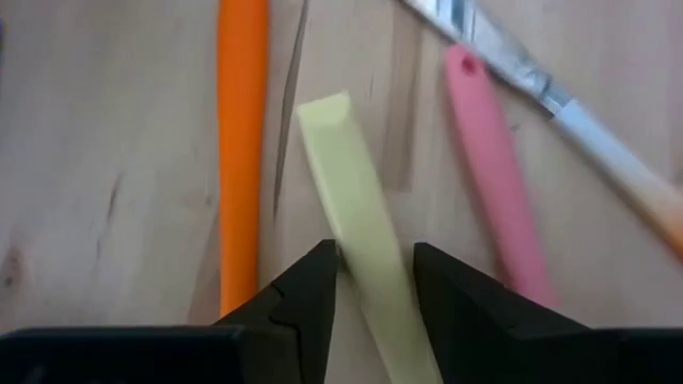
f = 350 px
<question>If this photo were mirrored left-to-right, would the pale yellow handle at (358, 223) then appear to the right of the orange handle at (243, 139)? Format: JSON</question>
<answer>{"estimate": "no"}</answer>
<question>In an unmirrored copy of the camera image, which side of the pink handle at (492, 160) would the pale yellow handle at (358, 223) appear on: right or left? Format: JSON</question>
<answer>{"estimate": "left"}</answer>
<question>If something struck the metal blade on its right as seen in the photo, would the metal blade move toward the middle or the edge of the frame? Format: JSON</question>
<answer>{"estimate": "the middle"}</answer>
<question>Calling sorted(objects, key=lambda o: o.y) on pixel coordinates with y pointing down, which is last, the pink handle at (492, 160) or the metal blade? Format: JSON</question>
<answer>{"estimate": "the pink handle"}</answer>
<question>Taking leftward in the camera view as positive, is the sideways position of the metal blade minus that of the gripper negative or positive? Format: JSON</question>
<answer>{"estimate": "negative"}</answer>
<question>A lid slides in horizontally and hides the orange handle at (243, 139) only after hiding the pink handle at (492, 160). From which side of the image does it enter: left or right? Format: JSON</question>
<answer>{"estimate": "right"}</answer>
